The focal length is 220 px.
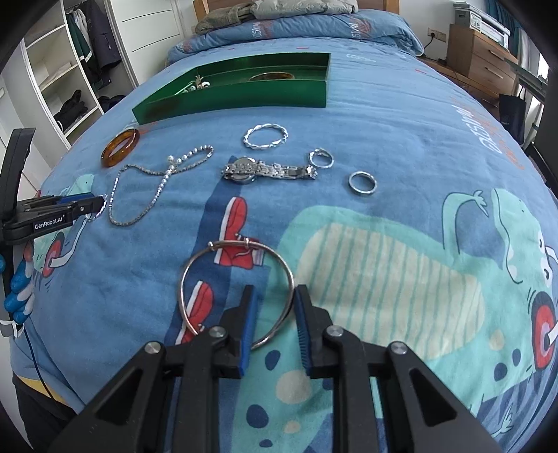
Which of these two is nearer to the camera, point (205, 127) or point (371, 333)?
point (371, 333)

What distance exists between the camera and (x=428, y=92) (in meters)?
0.25

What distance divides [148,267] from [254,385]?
0.10 metres

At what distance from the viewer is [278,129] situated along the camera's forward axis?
0.19m

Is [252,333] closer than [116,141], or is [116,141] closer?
[252,333]

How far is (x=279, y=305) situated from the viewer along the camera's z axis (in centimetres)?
11.1

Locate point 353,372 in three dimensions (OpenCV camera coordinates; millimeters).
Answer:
(23, 42, 52)

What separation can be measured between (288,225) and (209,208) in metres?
0.06

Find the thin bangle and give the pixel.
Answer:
[237, 292]

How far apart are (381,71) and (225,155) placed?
0.41 metres

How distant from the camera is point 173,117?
0.25 m

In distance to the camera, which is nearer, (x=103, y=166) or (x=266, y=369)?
(x=266, y=369)

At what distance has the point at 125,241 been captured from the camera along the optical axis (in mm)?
147

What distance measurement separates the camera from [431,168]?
14.1cm

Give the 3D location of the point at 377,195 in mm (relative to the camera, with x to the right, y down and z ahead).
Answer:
(70, -27, 134)

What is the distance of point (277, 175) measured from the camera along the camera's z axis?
6.02 inches

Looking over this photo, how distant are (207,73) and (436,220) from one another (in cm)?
51.1

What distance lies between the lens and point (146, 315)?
0.369ft
